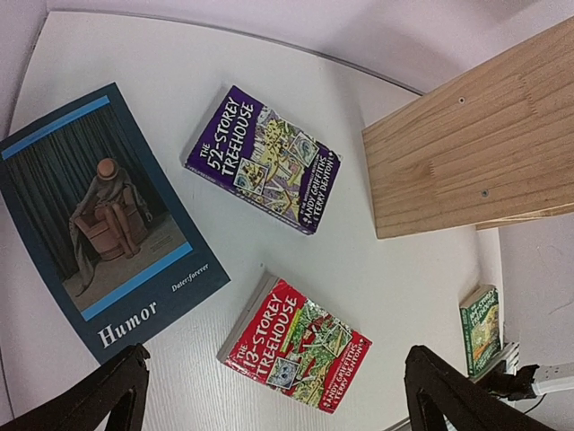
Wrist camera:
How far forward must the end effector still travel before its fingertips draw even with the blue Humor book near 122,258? Approx. 17 centimeters.
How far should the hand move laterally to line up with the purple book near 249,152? My estimate is 4 centimeters to the left.
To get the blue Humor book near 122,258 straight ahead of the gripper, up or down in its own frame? The gripper should go down.
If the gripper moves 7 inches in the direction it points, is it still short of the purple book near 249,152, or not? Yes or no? yes
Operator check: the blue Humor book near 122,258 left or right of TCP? That's left.
